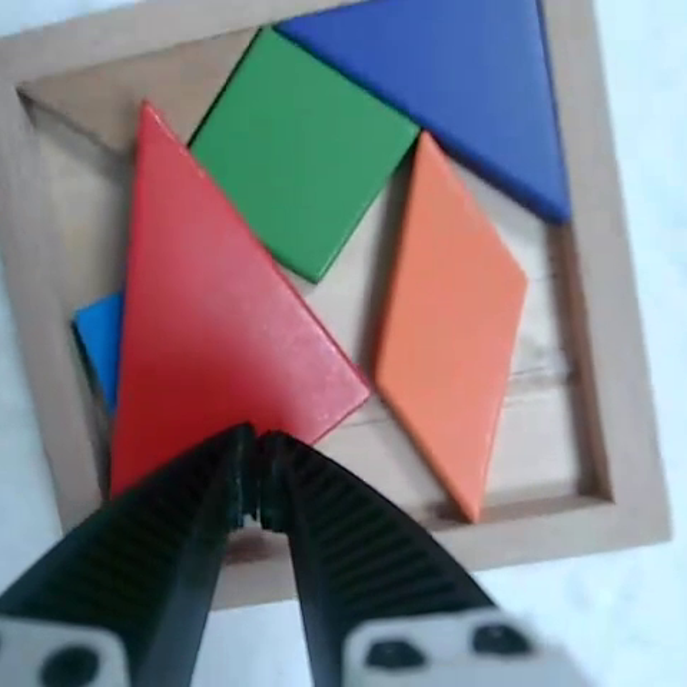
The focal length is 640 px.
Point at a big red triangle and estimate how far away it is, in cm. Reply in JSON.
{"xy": [208, 337], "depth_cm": 13.0}
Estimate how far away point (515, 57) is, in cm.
12.6
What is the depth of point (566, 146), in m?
0.128
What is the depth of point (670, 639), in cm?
14.0
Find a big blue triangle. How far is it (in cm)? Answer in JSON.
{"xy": [458, 79], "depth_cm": 12.6}
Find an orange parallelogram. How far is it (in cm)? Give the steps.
Location: (451, 322)
Edges: (379, 312), (517, 341)
Apparent size = √((517 − 379)² + (341 − 312)²) = 141 px
Physical size ≈ 2.8 cm
Depth = focal length × physical size ÷ apparent size = 640 × 2.8 ÷ 141 = 12.7 cm
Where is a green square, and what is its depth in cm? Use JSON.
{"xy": [301, 143], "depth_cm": 12.7}
